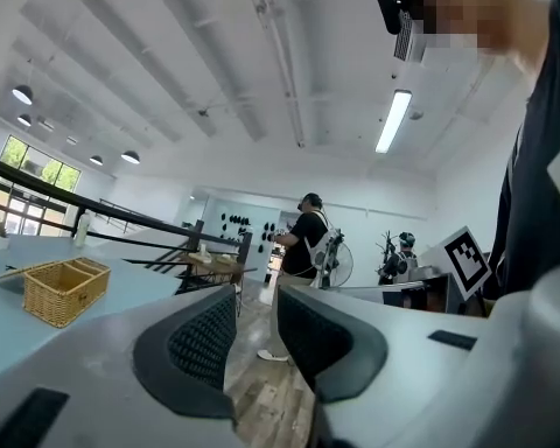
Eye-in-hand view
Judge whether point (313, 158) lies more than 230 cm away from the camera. yes
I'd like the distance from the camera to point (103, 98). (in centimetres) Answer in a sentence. Along the camera's viewing axis, point (103, 98) is 231.7 cm out.
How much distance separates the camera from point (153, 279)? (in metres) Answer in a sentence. Point (153, 279) has a depth from the camera of 0.741 m.
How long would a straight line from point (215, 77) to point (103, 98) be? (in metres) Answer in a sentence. The estimated distance from point (103, 98) to point (215, 77) is 3.284 m.
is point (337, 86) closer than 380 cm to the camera yes
